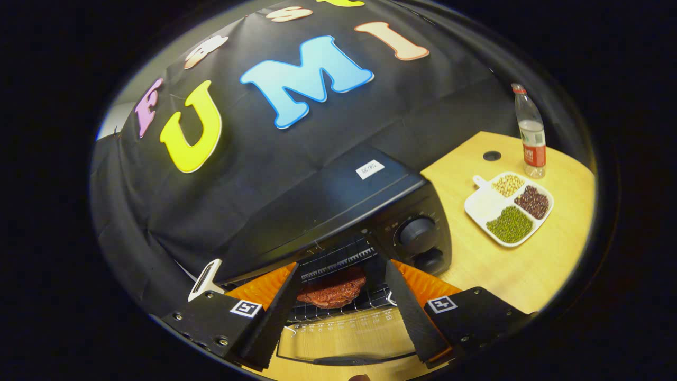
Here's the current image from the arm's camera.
Q: Point to the electric oven.
A: [339, 212]
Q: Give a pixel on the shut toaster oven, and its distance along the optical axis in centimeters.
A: I don't see the shut toaster oven anywhere in the frame.
